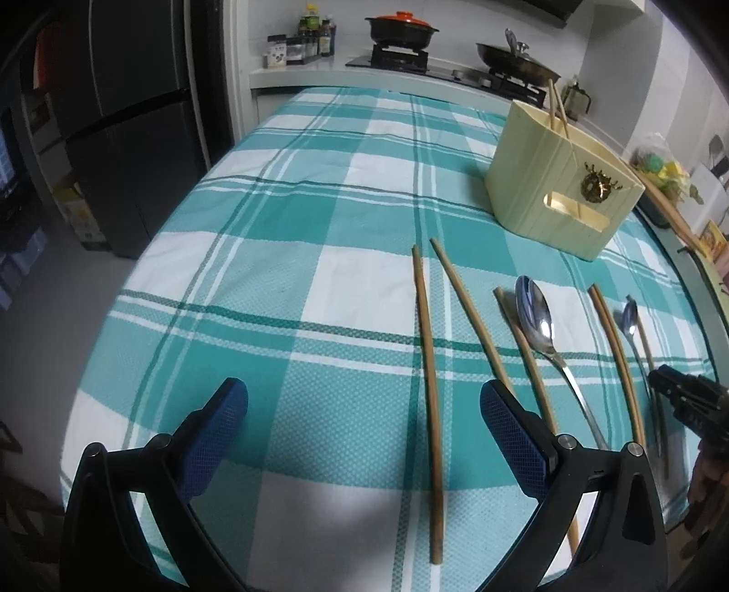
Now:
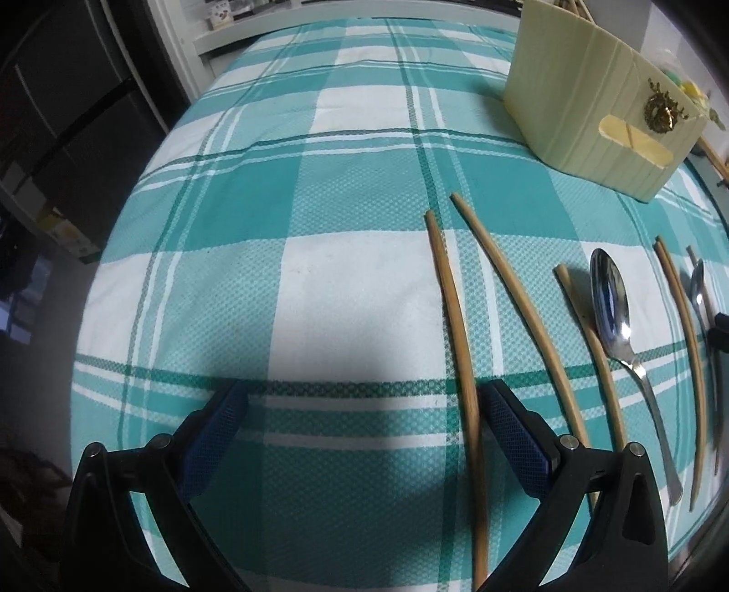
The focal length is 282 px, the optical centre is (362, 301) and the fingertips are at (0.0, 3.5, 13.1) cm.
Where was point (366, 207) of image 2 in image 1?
[376, 237]
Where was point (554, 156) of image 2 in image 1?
[510, 222]
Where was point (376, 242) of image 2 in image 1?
[379, 256]
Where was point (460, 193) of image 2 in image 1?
[437, 238]
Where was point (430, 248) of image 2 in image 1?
[413, 265]
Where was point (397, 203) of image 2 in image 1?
[396, 238]
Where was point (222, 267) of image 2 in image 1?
[276, 253]
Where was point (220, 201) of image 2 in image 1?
[276, 213]
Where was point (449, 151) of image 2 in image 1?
[435, 212]
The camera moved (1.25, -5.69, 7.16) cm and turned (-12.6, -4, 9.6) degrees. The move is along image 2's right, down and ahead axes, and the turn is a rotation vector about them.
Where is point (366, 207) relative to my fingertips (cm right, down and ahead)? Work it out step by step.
In image 1: (376, 237)
Lens distortion: small
Corrected for the turn = (376, 237) rotated by (12.6, 4, -9.6) degrees = (380, 164)
Parallax in y = 164 − 207 = -43 px
Pixels from centre = 164 − 301 = -137 px
Depth = (focal length × move down − pixels from centre × move ahead) ÷ parallax = (282 × (-5.69) − (-137) × 7.16) ÷ (-43) = (-1604.58 − (-980.92)) ÷ (-43) = -623.66 ÷ (-43) = 14.5 cm
Right of the camera ≈ 0.2 cm
Down from the camera ≈ -5.0 cm
From the fingertips = (right, down, depth) − fingertips = (0.2, -5.0, 14.5) − (0.0, 3.5, 13.1) = (0.2, -8.5, 1.4) cm
Between the fingers? no
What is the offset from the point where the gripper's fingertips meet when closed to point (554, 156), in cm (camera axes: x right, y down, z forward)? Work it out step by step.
In image 1: (510, 222)
Lens distortion: too large to triangulate
Estimated depth ≈ 15.1 cm
Right of the camera ≈ 14.2 cm
Down from the camera ≈ -10.7 cm
From the fingertips = (right, down, depth) − fingertips = (14.2, -10.7, 15.1) − (0.0, 3.5, 13.1) = (14.2, -14.2, 2.0) cm
Between the fingers? no
